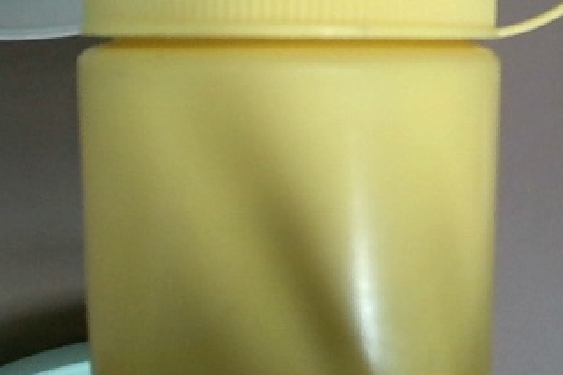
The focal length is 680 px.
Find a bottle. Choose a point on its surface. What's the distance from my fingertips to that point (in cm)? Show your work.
Where the fingertips would meet: pixel (316, 363), depth ≈ 16.4 cm
Bottle: pixel (289, 95), depth ≈ 7.8 cm
Ahead = object depth − fingertip depth = 7.8 − 16.4 = -8.6 cm
Right of the fingertips ≈ 0.3 cm
Down from the fingertips ≈ -6.2 cm
Total distance = √(ahead² + right² + down²) = √((-8.6)² + 0.3² + (-6.2)²) = 10.6 cm
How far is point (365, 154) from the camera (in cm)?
8.0
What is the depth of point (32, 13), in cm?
18.2
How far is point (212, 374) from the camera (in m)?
0.08
